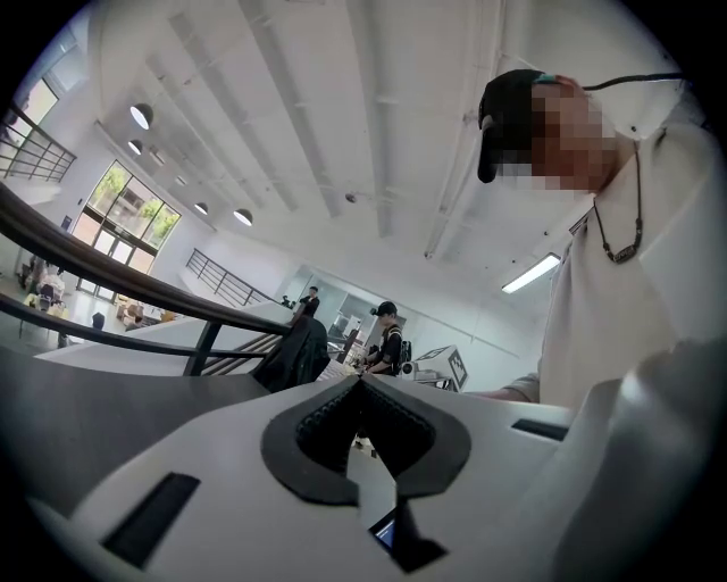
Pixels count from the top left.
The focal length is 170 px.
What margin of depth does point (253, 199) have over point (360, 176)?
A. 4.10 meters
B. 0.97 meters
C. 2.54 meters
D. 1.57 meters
D.
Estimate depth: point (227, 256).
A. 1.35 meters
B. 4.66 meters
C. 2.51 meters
B.
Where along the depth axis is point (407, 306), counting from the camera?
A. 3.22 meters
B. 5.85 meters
A.
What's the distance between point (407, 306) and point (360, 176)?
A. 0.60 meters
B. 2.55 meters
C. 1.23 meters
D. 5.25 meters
B.
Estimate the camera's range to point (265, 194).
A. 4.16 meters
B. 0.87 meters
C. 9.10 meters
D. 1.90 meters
A.
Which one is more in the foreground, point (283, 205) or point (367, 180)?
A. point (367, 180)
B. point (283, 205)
A.
